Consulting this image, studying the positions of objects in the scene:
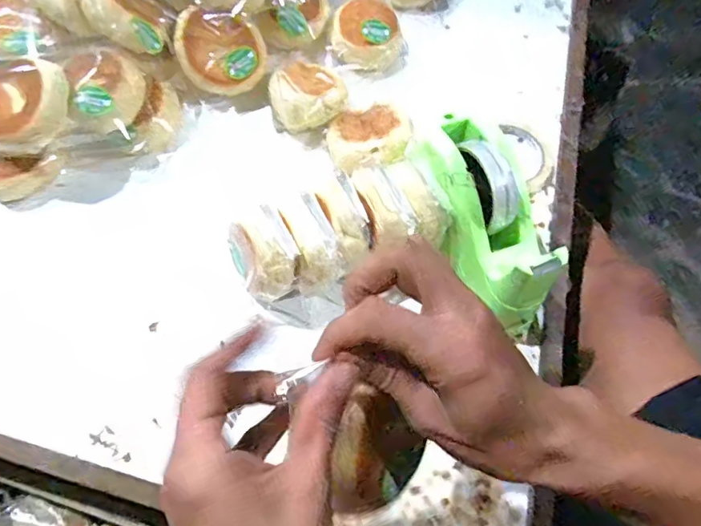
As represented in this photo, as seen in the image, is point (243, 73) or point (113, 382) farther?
point (243, 73)

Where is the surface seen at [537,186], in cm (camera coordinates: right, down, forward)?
(20.9, -8.6, 58.7)

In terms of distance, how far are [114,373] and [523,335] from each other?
389 millimetres

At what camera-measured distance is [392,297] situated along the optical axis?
248 millimetres

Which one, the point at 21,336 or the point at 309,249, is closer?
the point at 309,249

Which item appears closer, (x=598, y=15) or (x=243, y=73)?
(x=243, y=73)

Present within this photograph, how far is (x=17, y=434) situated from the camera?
40.7 centimetres

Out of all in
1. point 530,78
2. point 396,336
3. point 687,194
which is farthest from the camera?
point 687,194

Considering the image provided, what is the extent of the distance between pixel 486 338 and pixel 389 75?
478 millimetres

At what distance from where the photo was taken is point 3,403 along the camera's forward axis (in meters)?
0.424

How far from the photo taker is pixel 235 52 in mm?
553

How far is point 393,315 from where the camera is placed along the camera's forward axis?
231mm

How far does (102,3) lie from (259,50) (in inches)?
6.56

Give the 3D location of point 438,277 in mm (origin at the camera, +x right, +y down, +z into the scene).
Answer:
(41, 7, 240)

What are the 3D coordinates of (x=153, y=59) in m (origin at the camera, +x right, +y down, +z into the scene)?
(-0.211, -0.217, 0.530)

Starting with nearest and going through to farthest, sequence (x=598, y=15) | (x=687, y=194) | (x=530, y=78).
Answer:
1. (x=530, y=78)
2. (x=687, y=194)
3. (x=598, y=15)

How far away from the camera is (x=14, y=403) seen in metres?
0.425

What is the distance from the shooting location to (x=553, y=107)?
639 mm

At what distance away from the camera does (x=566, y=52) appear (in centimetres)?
68.0

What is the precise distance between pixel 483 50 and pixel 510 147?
16.5cm

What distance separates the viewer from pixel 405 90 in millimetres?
629

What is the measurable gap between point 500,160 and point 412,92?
0.232 m

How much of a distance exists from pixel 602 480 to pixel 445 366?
9.0 centimetres
